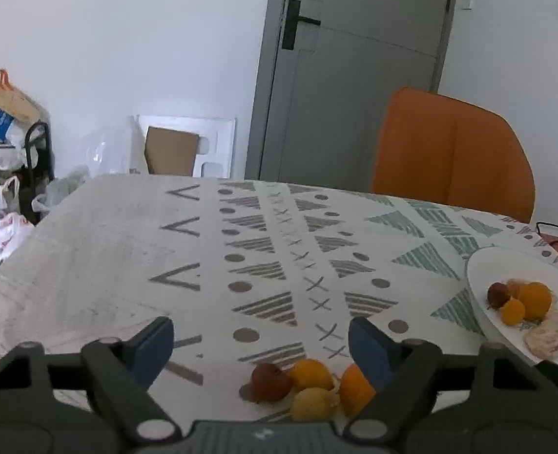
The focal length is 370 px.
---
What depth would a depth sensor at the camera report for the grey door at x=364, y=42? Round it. 150 centimetres
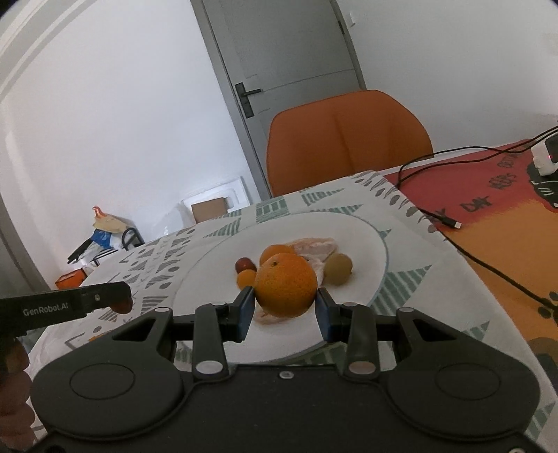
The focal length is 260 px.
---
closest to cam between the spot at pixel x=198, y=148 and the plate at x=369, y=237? the plate at x=369, y=237
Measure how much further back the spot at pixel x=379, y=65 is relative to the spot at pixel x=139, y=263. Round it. 72 centimetres
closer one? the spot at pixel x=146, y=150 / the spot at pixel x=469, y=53 the spot at pixel x=469, y=53
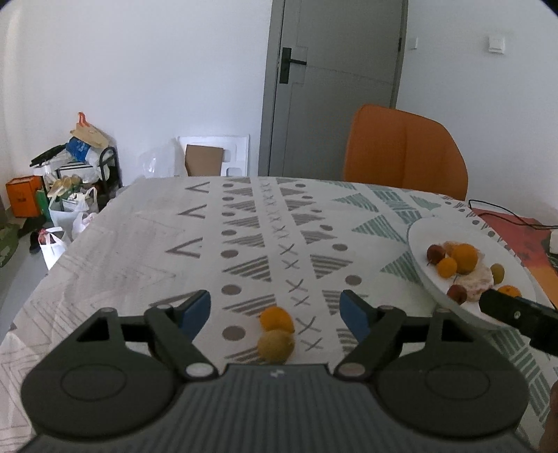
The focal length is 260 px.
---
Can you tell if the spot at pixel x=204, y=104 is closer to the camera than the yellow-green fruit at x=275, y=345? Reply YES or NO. NO
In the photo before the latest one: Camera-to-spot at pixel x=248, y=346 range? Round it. 20 centimetres
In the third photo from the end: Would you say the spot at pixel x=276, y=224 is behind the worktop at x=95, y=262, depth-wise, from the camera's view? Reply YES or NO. YES
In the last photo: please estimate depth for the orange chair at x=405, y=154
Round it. 74 centimetres
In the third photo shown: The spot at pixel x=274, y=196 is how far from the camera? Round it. 41 centimetres
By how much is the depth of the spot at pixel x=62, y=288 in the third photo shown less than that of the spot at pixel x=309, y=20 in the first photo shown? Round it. 122 centimetres
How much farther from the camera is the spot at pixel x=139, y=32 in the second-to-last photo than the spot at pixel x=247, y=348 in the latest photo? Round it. 98 centimetres
